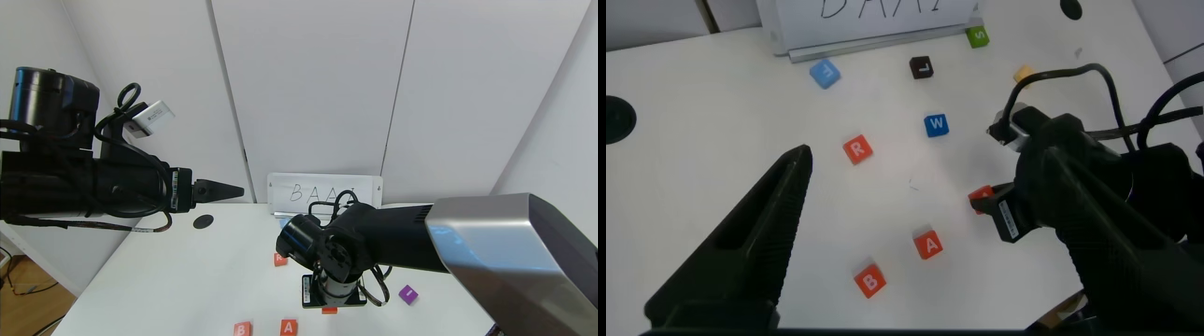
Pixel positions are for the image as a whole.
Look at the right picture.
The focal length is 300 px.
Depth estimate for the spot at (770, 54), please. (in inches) 16.2 in
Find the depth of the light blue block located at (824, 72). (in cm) 41.2 cm
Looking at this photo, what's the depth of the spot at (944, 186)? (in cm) 44.9 cm
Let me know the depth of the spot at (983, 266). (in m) 0.441 m
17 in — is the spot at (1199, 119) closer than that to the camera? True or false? False
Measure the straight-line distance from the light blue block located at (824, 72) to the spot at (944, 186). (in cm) 23.5 cm
